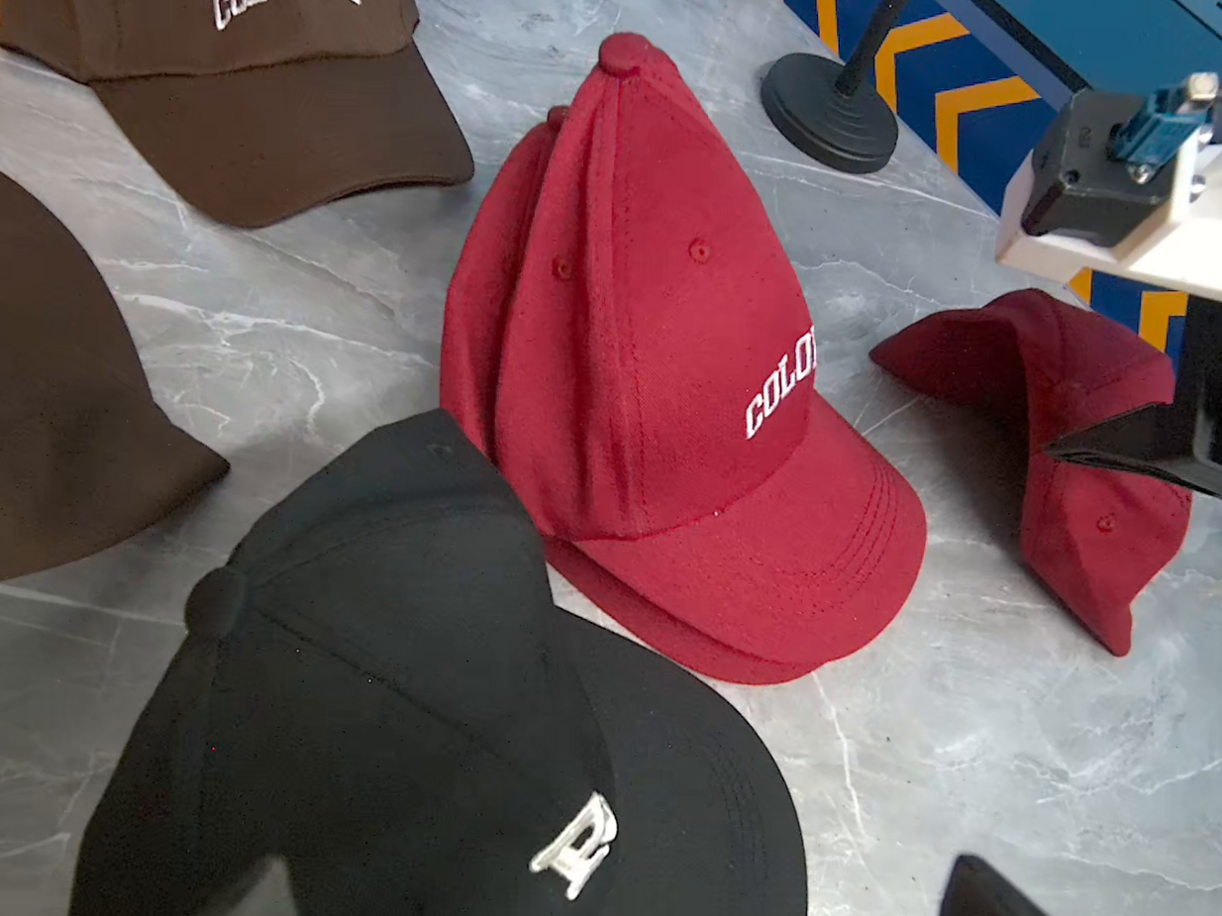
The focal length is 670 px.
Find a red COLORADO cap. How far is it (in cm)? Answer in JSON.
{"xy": [629, 344], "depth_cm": 22.8}
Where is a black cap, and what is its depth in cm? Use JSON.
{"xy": [523, 810], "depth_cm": 16.6}
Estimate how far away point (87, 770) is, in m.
0.212
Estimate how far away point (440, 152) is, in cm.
35.4
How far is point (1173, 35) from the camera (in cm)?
49.0
